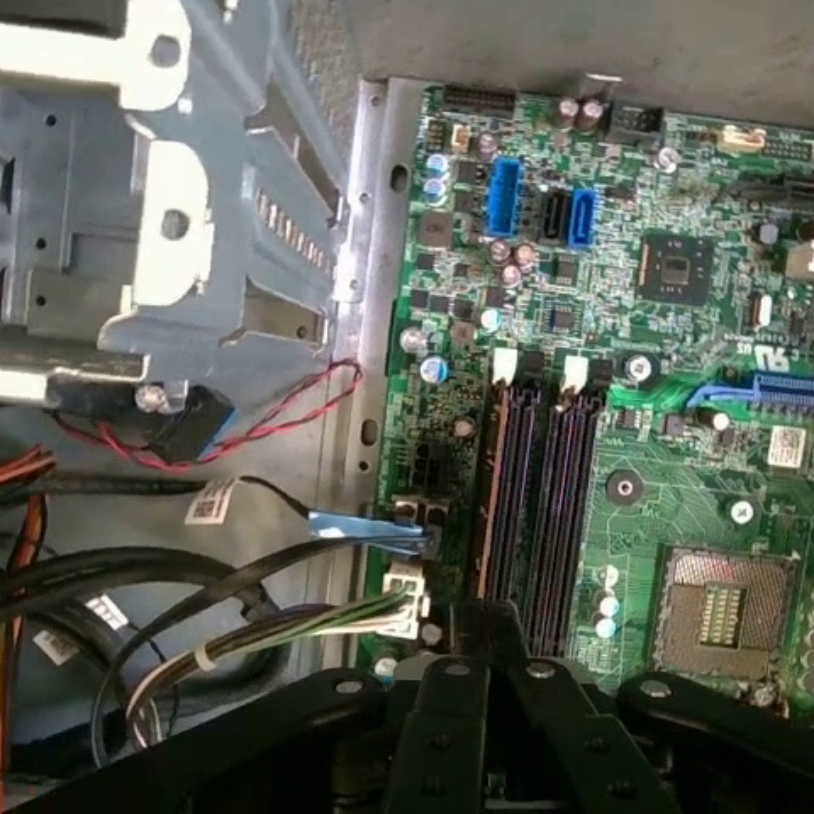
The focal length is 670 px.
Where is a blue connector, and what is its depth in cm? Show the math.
Pixel: (501, 221)
Edges: (499, 237), (507, 157)
Size in the image = sqrt((507 - 499)^2 + (237 - 157)^2) = 80 px
Real size ≈ 2.4 cm
Depth = focal length * real size / size in the image = 670 * 2.4 / 80 = 20.1 cm
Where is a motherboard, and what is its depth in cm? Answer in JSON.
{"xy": [682, 419], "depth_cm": 21.4}
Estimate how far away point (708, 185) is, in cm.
21.0
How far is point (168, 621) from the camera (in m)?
0.183
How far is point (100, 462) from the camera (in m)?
0.226
